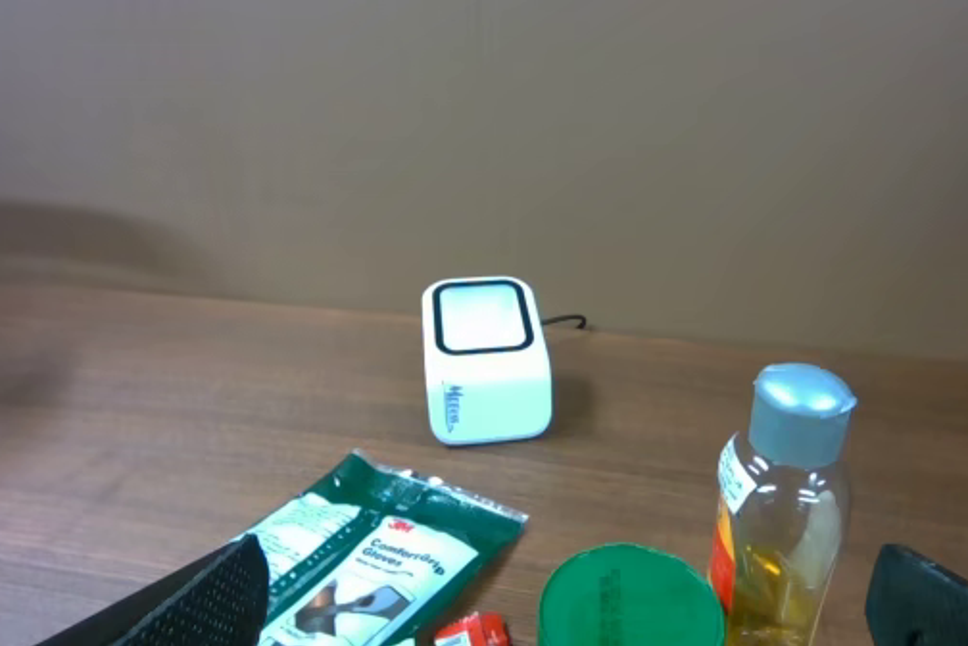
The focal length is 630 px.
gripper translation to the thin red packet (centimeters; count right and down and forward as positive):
-4.5, 17.7, 13.6
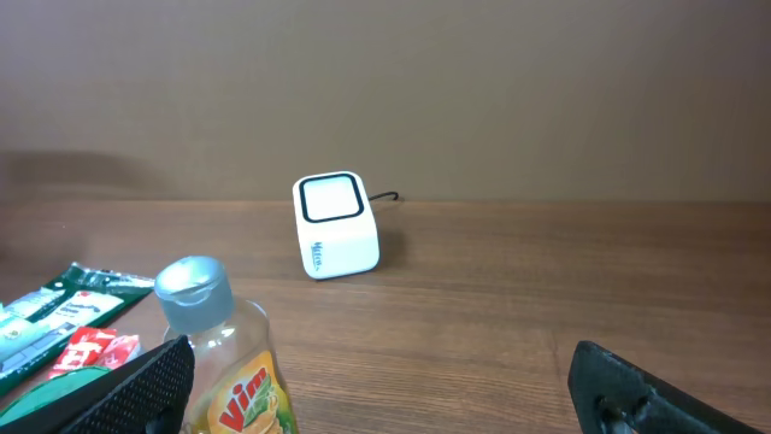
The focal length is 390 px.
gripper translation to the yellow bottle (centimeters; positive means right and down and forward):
-7.2, 9.7, 6.7
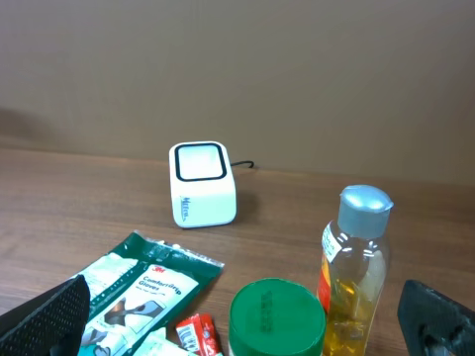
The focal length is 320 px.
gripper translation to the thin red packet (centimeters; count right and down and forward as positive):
-4.5, 17.6, 13.5
